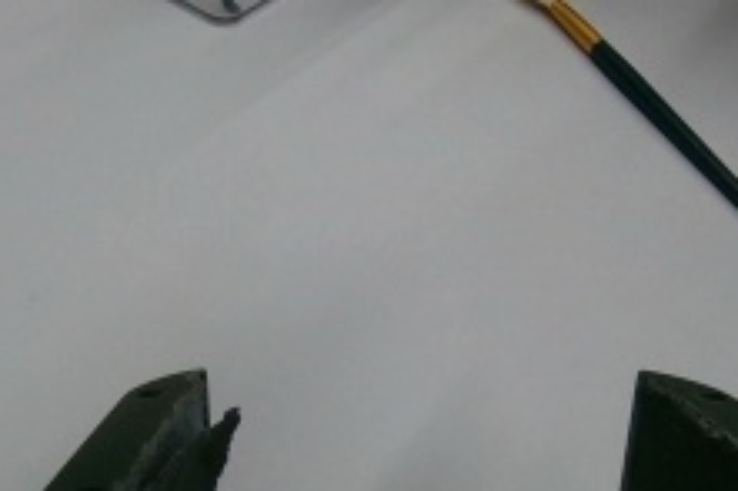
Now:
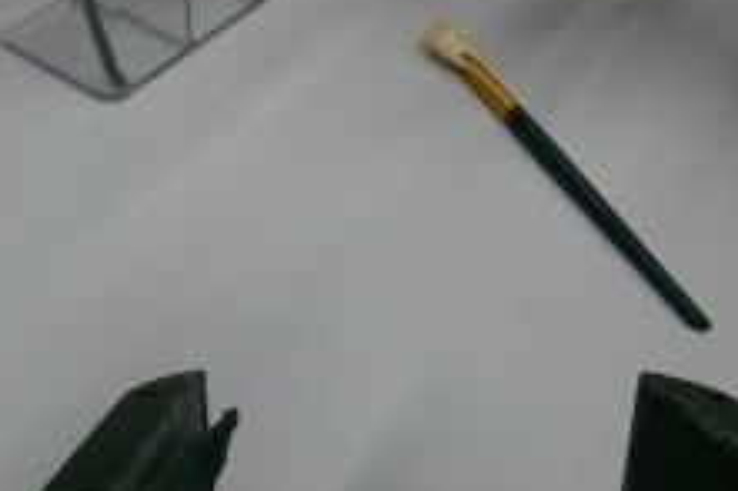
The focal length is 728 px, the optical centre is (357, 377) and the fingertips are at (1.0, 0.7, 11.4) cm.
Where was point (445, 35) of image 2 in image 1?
out of view
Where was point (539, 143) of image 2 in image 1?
[623, 74]
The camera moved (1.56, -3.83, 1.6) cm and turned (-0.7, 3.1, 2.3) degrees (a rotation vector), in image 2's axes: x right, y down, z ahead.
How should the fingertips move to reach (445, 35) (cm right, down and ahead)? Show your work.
Match in image 1: out of view, so can't triangulate
Estimated depth ≈ 29.0 cm
Right of the camera ≈ 3.5 cm
Down from the camera ≈ -13.8 cm
From the fingertips = (right, down, depth) - fingertips = (3.5, -13.8, 29.0) - (1.0, 0.7, 11.4) = (2.5, -14.5, 17.6) cm
Between the fingers? no
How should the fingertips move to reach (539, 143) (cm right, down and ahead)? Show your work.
Match in image 1: (623, 74)
Lens distortion: small
Without the rotation = (623, 74) rotated by (0.7, -3.1, -2.3) degrees = (568, 59)
Shift in y = 59 - 143 = -84 px
Pixels from centre = 59 - 377 = -318 px
Depth = (focal length × move down - pixels from centre × move ahead) / shift = (728 × (-3.83) - (-318) × 1.6) / (-84) = (-2788.24 - (-508.8)) / (-84) = -2279.44 / (-84) = 27.1 cm
Right of the camera = (x - centre x) × depth / focal length = (539 - 357) × 27.1 / 728 = 6.8 cm
Down from the camera = (y - centre y) × depth / focal length = (143 - 377) × 27.1 / 728 = -8.7 cm
From the fingertips = (right, down, depth) - fingertips = (6.8, -8.7, 27.1) - (1.0, 0.7, 11.4) = (5.8, -9.4, 15.7) cm
Between the fingers? no
